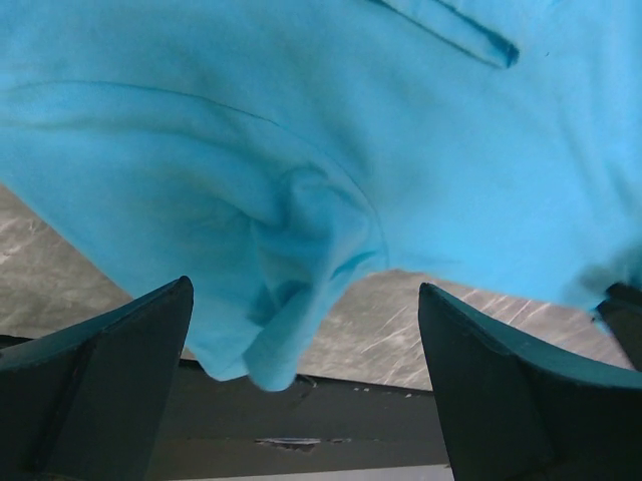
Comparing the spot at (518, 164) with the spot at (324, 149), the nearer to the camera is the spot at (324, 149).
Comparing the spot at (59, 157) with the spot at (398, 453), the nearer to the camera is the spot at (59, 157).
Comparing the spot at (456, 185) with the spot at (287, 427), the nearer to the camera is the spot at (456, 185).
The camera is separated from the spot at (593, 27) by 18 centimetres.
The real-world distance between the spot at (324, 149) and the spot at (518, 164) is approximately 12 centimetres.
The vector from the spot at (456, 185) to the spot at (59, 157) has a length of 18 centimetres.
